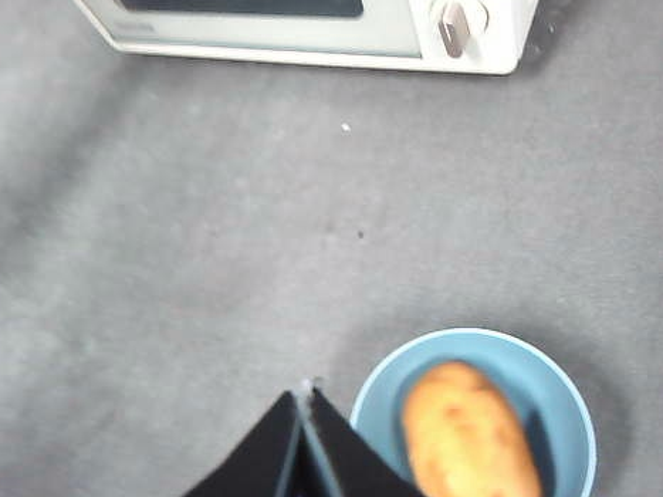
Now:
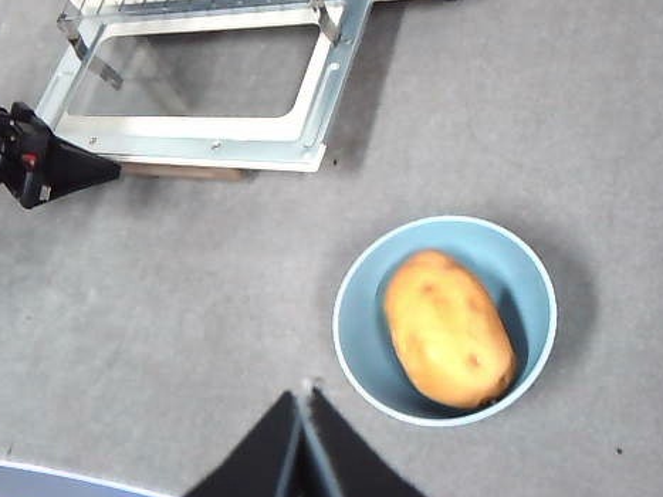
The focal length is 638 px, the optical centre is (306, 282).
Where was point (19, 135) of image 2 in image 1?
moved
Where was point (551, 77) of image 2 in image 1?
[599, 175]
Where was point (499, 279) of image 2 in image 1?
[528, 398]
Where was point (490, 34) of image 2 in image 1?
[537, 119]
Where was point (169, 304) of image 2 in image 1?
[171, 368]
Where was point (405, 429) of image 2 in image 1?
out of view
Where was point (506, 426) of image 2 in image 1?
out of view
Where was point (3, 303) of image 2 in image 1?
out of view
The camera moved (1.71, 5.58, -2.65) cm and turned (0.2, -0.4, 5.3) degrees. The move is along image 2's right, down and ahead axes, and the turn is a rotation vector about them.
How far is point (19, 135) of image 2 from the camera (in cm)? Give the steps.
Match in image 1: it moved, so can't triangulate
Depth by eye ≈ 45.1 cm
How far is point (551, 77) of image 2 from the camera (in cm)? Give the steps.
Match in image 1: (599, 175)
Lens distortion: small
With the camera's turn undone = (599, 175) rotated by (-0.2, 0.4, -5.3) degrees = (593, 150)
Disparity in y = 150 - 77 = 73 px
Pixels from centre = 150 - 282 = -132 px
Depth = (focal length · move down - pixels from centre · move ahead) / disparity = (638 · 5.58 - (-132) · (-2.65)) / 73 = (3560.04 - 349.8) / 73 = 3210.24 / 73 = 44.0 cm
